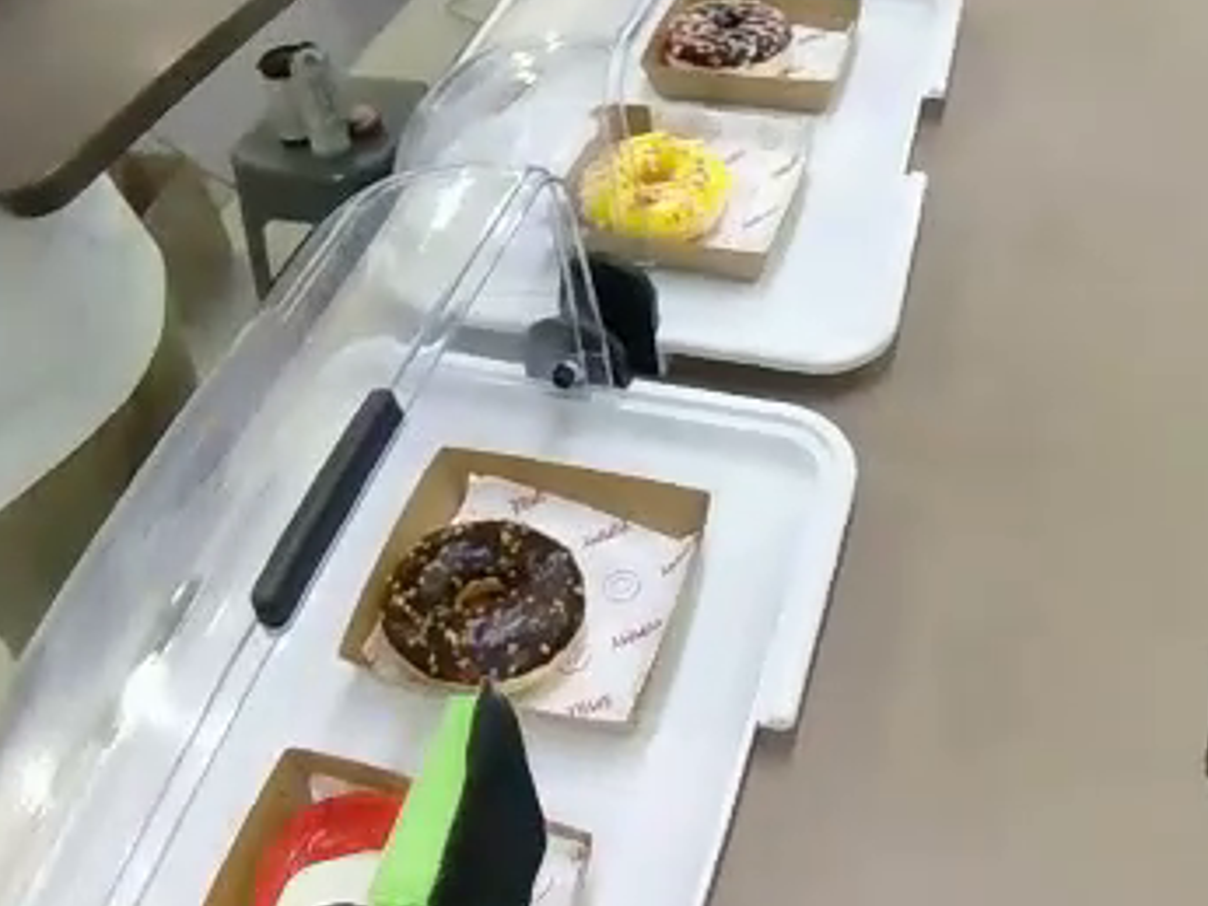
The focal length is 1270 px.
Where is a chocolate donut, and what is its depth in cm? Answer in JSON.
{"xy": [484, 599], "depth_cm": 55.6}
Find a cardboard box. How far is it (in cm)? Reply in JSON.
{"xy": [817, 12], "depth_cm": 95.1}
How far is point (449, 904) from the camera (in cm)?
10.9
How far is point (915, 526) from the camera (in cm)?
61.9
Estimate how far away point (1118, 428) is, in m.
0.66
